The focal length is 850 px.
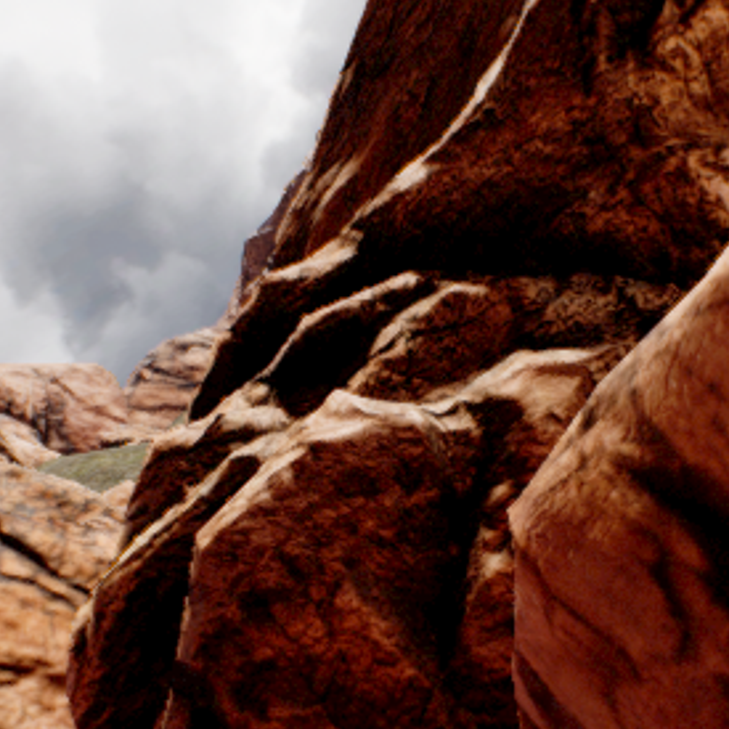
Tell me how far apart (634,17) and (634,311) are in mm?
4497

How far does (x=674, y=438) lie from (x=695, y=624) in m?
1.18

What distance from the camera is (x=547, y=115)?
44.7ft

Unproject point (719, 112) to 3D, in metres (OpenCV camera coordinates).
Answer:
(5.63, -3.86, 13.86)

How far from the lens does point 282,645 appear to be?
9.09m

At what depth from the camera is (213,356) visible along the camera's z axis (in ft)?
50.8

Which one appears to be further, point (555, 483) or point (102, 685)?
point (102, 685)

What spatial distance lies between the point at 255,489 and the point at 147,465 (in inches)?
161

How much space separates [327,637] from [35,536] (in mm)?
25333

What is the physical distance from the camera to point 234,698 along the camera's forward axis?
9230 mm

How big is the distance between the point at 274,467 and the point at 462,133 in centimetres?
691

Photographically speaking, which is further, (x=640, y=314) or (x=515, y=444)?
(x=640, y=314)

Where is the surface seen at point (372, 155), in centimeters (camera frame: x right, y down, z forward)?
(24, -474, 2073)

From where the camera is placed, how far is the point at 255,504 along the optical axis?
9.48m

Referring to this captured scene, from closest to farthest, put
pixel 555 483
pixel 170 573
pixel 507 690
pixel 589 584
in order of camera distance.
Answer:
pixel 589 584 < pixel 555 483 < pixel 507 690 < pixel 170 573

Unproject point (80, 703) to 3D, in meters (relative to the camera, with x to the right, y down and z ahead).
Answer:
(-4.44, 5.36, 12.85)

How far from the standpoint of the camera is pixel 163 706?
11.6 meters

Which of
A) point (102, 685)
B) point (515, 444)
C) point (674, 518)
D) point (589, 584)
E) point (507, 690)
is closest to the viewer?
point (674, 518)

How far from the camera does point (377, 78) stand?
2179 centimetres

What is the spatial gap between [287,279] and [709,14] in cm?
767

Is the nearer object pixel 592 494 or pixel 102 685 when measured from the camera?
pixel 592 494

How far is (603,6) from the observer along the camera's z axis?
13282 mm

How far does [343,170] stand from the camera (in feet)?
70.9
